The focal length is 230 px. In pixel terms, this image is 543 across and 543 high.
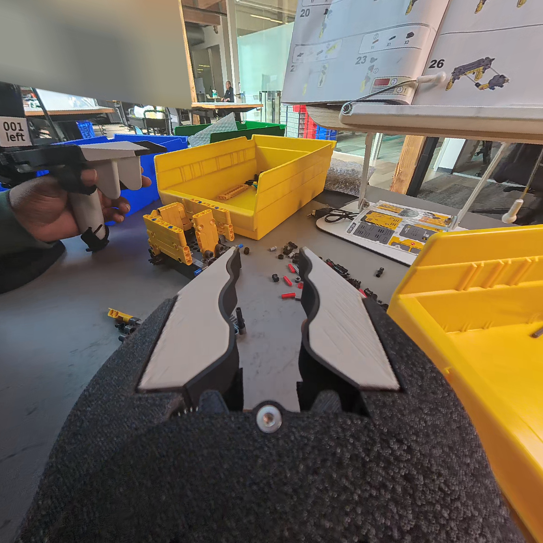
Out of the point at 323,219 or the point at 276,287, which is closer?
the point at 276,287

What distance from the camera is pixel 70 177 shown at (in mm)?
253

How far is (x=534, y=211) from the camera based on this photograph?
62.47 inches

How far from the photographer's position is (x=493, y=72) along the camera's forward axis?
0.707 feet

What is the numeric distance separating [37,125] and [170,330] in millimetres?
3457

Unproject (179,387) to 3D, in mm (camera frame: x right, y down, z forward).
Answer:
(-25, 32, 62)

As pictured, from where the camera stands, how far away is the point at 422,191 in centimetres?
243.7

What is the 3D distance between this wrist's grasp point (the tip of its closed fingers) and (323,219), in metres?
0.277

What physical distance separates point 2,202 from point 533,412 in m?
0.524

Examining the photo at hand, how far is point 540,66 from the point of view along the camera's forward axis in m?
0.200

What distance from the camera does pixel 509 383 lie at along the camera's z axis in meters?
0.175

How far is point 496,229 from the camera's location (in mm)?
163

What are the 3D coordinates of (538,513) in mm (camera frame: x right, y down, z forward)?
(114, 103, 97)

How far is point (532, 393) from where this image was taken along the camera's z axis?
0.169 m

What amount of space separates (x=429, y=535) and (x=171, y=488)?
0.044m

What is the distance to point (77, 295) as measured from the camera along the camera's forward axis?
26.1cm

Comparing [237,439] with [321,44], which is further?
[321,44]

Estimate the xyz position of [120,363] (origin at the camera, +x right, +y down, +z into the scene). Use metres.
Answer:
(-0.045, 0.027, 0.068)

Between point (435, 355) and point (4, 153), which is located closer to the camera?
point (435, 355)

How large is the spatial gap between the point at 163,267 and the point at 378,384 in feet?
0.981

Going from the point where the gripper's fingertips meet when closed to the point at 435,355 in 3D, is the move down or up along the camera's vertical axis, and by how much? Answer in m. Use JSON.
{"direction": "down", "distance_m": 0.069}

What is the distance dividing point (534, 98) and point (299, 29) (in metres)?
0.275

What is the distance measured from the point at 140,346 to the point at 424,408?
0.082 m

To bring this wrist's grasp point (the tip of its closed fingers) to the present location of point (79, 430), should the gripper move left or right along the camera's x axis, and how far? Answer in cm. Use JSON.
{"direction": "left", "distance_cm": 4.5}

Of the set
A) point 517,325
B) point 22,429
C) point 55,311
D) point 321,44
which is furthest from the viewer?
point 321,44

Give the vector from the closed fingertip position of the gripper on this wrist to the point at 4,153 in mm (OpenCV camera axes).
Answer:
(-286, -112, 92)

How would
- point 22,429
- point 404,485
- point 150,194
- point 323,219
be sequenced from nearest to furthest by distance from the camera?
point 404,485 → point 22,429 → point 323,219 → point 150,194
